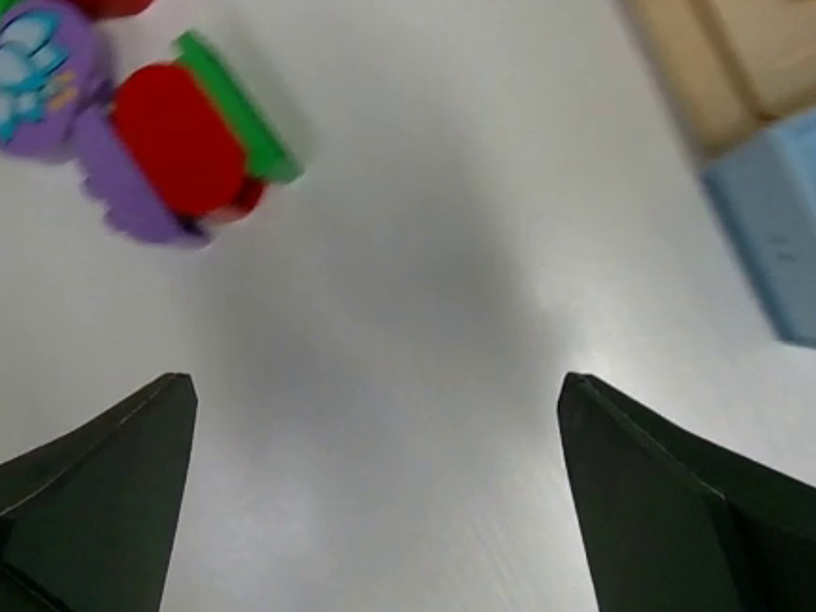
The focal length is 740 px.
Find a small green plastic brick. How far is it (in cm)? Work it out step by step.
Position in the image: (268, 162)
Edges: (180, 39), (282, 181)
Apparent size = √((282 - 180)² + (181 - 39)²) = 175 px
True size ≈ 6.6 cm
Distance from the camera = focal length × true size / apparent size = 740 × 6.6 / 175 = 27.9 cm
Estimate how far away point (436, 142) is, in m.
0.299
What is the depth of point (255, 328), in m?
0.306
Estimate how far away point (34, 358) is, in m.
0.318
